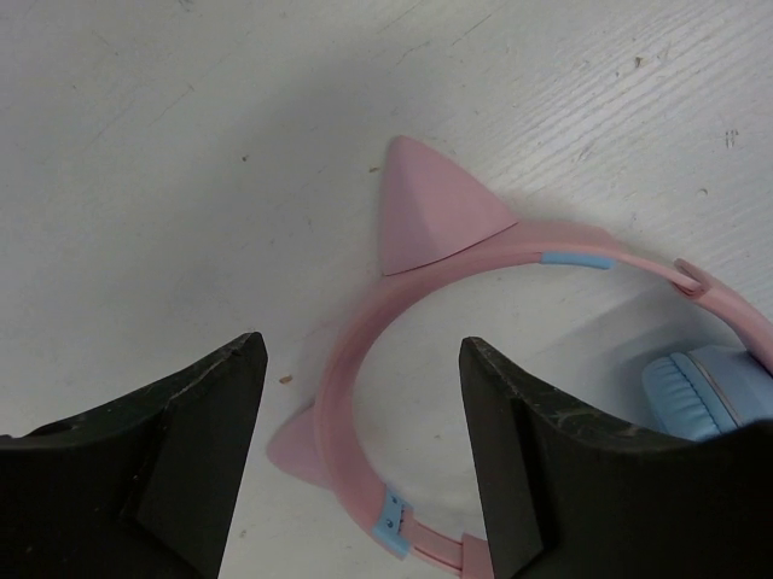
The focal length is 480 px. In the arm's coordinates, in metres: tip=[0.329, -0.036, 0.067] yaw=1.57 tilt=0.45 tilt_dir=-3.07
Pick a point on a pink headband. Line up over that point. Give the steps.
Pink headband: at (362, 351)
Spot straight below the gripper: (368, 285)
Error right in the image: about -0.003 m
Error up in the image: about -0.028 m
Image right, in the arm's axes = (cos(yaw), sin(yaw)) = (cos(1.57), sin(1.57)) = (0.001, 1.000)
Image up, in the arm's axes = (-sin(yaw), cos(yaw)) = (-1.000, 0.001)
Move = error right * image right + error up * image up = -0.003 * (0.001, 1.000) + (-0.028) * (-1.000, 0.001) = (0.028, -0.003) m
Goal = tip + move = (0.329, -0.036) + (0.028, -0.003) = (0.357, -0.039) m
Distance to move = sqrt(0.028^2 + (-0.003)^2) = 0.028 m
Lined up already (within 0.02 m)? 0.028 >= 0.02, so no
